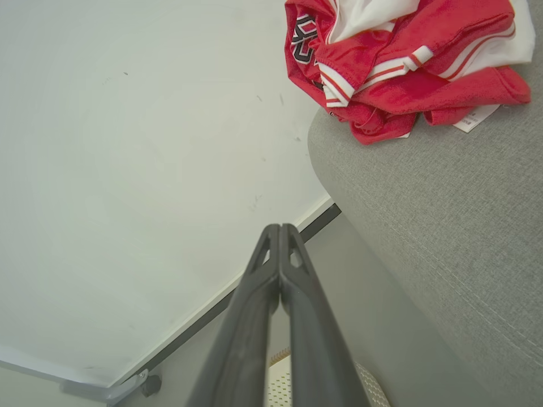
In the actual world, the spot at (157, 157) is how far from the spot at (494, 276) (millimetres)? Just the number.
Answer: 625
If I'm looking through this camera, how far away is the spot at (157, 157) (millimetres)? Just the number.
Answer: 631
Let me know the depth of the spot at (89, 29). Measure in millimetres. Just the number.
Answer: 508
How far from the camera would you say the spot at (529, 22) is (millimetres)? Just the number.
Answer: 184
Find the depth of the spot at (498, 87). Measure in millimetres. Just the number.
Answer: 183
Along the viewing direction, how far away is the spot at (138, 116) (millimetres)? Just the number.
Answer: 587
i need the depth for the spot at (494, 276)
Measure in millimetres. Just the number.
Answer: 162
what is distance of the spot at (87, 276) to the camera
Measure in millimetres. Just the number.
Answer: 758
